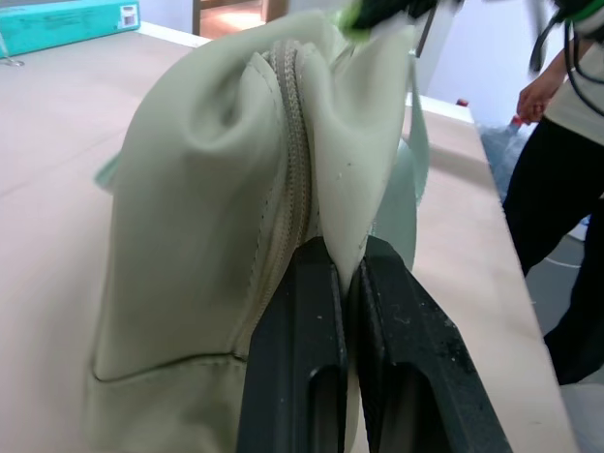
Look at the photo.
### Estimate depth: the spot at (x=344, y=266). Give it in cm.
7.4 cm

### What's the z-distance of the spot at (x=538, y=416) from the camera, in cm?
20.8 cm

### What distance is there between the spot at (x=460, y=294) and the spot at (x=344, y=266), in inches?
9.3 in

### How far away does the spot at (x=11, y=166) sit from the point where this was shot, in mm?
295 mm

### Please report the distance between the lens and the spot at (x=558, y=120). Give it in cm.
79.2 cm

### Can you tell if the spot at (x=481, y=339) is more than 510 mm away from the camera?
no

